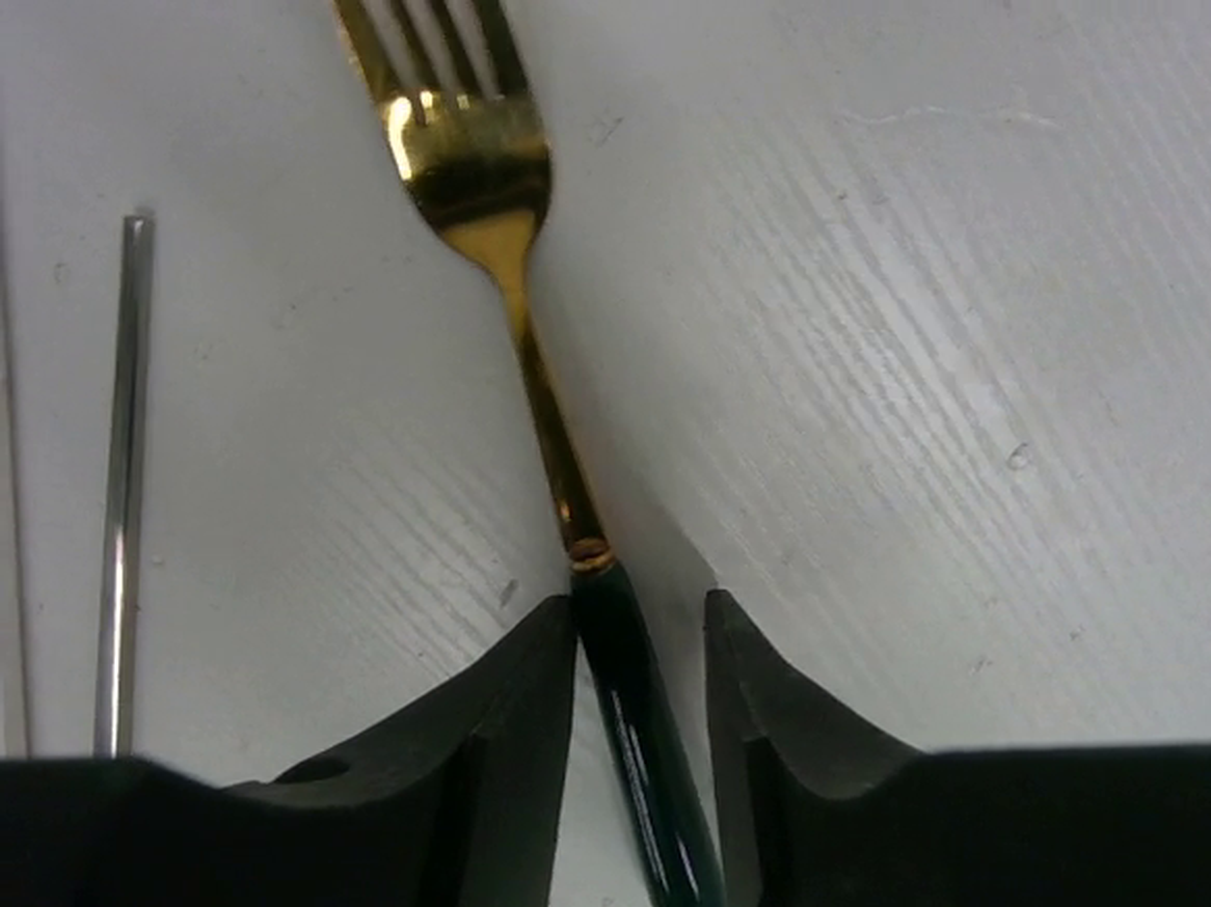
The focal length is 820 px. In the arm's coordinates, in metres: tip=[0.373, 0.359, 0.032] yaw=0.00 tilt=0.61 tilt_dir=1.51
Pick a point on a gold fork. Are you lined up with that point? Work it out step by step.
Gold fork: pixel (476, 175)
Spot straight below the gripper: (640, 610)
Offset right in the picture ≈ -0.024 m
Offset up in the picture ≈ 0.074 m
Picture right, in the arm's axes = (cos(yaw), sin(yaw)) = (cos(0.00), sin(0.00)) = (1.000, 0.000)
Picture up, in the arm's axes = (-sin(yaw), cos(yaw)) = (0.000, 1.000)
Move = offset right × picture right + offset up × picture up = -0.024 × (1.000, 0.000) + 0.074 × (0.000, 1.000) = (-0.024, 0.074) m
New position = tip + move = (0.373, 0.359) + (-0.024, 0.074) = (0.349, 0.433) m
Length of the move = √((-0.024)² + 0.074²) = 0.078 m
Lined up (within 0.02 m)? 0.078 ≥ 0.02, so no
